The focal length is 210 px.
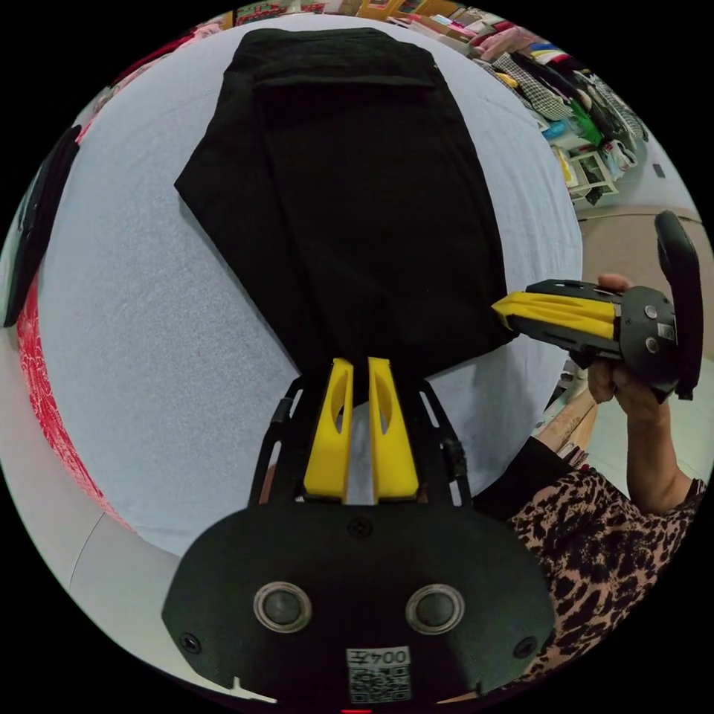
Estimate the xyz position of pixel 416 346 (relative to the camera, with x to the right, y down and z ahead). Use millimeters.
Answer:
(61, -21, 227)

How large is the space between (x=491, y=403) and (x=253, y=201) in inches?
16.78

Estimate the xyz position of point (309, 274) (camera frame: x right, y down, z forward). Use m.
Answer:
(-0.049, -0.087, 0.185)

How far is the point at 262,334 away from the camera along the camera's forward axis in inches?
8.00

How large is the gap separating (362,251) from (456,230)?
122 mm

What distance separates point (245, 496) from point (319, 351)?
0.245m

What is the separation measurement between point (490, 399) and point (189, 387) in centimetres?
43.0

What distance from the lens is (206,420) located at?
0.207m

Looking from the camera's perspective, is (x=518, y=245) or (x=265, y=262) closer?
(x=265, y=262)

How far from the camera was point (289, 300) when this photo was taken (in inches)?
7.58

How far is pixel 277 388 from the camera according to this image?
0.221m

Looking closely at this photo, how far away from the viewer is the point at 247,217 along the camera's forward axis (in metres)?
0.159

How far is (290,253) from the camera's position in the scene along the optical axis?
7.10 inches

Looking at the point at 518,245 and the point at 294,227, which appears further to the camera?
the point at 518,245

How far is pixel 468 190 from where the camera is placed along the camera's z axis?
195 millimetres

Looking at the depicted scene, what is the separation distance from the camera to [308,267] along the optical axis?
0.602 ft

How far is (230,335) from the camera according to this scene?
19.5 centimetres

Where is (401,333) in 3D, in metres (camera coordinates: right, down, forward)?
(0.043, -0.034, 0.220)

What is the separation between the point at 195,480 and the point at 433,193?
492mm

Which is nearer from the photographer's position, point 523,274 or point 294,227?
point 294,227

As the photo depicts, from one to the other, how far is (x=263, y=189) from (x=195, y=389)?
231mm
